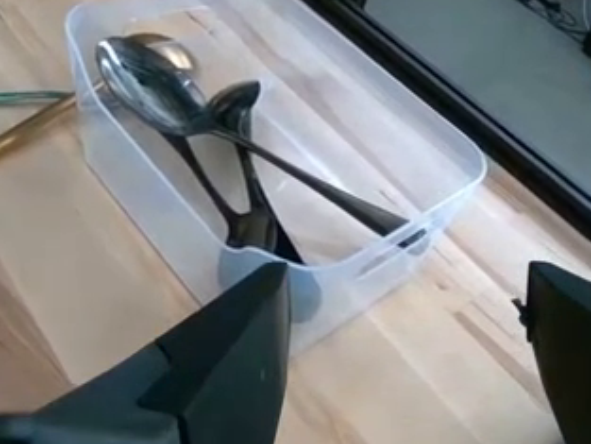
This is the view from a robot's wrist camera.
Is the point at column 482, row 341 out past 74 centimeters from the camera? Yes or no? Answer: no
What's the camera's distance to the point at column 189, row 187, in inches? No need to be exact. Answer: around 14 inches
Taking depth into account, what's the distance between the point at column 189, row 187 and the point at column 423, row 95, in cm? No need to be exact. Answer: around 22 centimeters
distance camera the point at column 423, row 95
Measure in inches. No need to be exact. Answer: around 19 inches
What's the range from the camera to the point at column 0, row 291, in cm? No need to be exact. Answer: around 29 centimeters
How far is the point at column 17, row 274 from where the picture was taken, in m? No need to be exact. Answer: around 0.30 meters
